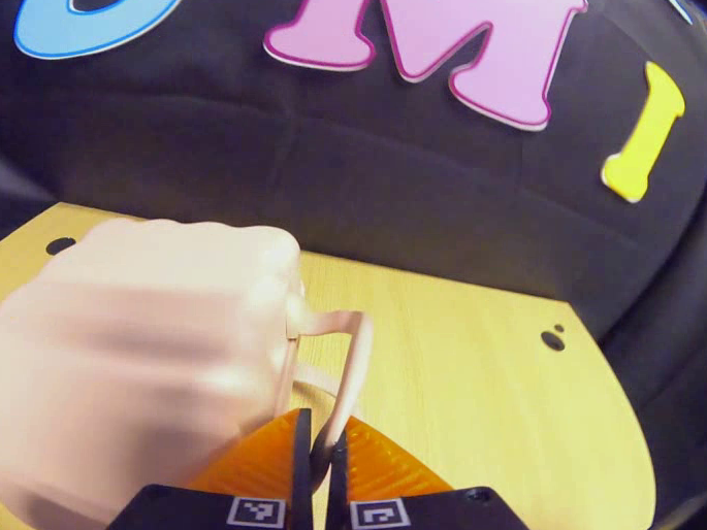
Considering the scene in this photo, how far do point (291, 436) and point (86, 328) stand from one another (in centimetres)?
12.7

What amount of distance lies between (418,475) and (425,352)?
363mm

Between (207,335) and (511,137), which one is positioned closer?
(207,335)

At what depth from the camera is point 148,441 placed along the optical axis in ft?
0.35

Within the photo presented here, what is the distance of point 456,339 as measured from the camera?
468mm

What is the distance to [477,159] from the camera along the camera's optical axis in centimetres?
39.8

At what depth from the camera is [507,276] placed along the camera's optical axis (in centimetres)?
56.8

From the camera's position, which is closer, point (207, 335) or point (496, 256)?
point (207, 335)

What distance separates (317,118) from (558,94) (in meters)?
0.33

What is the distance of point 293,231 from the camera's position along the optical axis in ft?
1.62

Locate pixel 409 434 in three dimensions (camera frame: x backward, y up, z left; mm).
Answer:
(-315, -210, -65)

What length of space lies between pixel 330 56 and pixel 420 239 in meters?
0.32

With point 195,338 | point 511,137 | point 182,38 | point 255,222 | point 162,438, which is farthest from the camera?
point 255,222

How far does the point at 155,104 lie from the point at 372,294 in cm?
43.1

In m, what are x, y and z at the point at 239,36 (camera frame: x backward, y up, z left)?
(-0.258, 0.279, 0.114)

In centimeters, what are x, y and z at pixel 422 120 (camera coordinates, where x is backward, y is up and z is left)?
(-35.7, 19.6, -8.6)

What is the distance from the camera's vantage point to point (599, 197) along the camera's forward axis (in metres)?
0.44

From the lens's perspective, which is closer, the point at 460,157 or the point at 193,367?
the point at 193,367

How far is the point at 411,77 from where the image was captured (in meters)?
0.32

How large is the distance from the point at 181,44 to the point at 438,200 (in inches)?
15.78

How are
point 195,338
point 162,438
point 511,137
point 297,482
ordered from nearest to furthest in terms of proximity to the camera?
1. point 297,482
2. point 162,438
3. point 195,338
4. point 511,137

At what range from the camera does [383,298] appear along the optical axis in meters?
0.50

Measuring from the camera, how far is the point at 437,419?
1.122 ft
